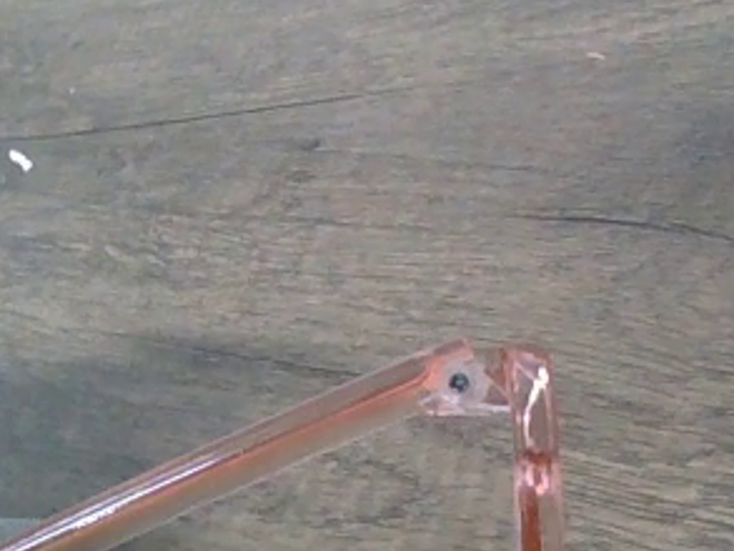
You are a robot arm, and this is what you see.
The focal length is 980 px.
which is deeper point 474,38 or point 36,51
point 36,51
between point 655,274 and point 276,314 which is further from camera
point 276,314
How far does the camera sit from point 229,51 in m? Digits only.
0.32
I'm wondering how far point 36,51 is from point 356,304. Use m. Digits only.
0.19
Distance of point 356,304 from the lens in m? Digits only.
0.25
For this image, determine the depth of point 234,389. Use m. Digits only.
0.26
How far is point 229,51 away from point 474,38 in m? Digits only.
0.09
